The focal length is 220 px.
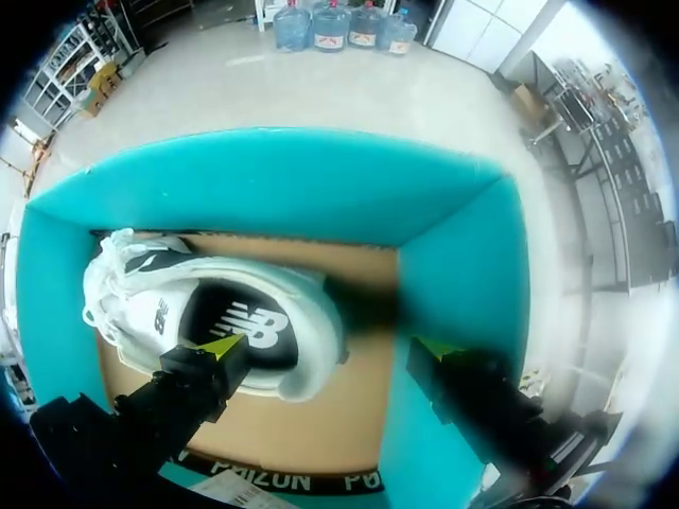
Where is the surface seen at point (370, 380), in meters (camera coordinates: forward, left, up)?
(0.192, -0.037, -0.120)

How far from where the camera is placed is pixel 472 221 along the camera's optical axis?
0.312ft

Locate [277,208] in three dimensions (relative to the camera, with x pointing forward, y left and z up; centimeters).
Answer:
(12.3, 3.1, 2.8)

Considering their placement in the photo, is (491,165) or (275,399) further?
(275,399)

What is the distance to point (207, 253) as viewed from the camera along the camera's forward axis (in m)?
0.20

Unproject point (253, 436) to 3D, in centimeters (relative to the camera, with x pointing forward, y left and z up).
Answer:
(17.4, 8.6, -19.5)

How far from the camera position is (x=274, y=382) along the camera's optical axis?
11.0cm

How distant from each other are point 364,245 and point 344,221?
0.07 metres

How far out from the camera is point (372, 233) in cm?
16.4

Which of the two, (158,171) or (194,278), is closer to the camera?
(158,171)

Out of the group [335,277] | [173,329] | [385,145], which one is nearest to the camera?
[385,145]

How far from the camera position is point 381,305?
0.664 ft

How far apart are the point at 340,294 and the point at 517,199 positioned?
0.16 m

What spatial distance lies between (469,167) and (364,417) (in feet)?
0.76

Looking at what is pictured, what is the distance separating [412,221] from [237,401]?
9.05 inches

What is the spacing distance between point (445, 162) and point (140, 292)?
17.7 centimetres

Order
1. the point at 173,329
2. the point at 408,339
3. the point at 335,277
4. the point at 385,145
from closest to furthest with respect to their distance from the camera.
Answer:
the point at 385,145, the point at 173,329, the point at 408,339, the point at 335,277

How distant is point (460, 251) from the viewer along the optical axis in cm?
10.7

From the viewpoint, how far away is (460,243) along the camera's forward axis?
10.6cm

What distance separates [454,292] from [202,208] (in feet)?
0.52

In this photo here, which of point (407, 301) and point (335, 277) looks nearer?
point (407, 301)

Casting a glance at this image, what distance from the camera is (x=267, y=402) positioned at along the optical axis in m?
0.18

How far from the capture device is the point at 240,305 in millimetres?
153
